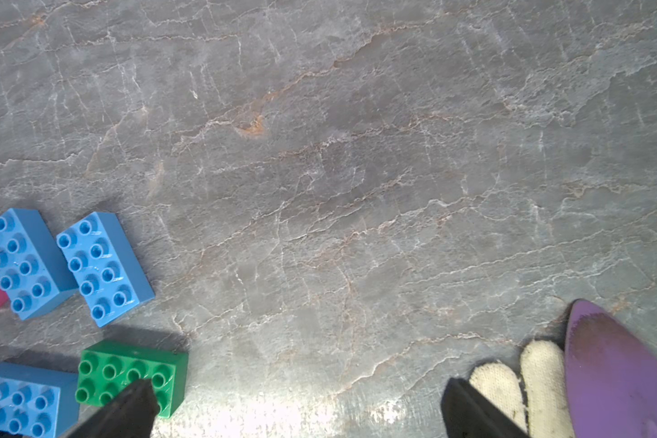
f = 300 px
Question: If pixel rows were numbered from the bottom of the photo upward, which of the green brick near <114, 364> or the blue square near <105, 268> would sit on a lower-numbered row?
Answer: the green brick

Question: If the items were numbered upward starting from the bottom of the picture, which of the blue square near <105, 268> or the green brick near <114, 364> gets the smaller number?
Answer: the green brick

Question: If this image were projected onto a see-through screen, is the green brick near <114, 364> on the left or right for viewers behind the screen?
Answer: right

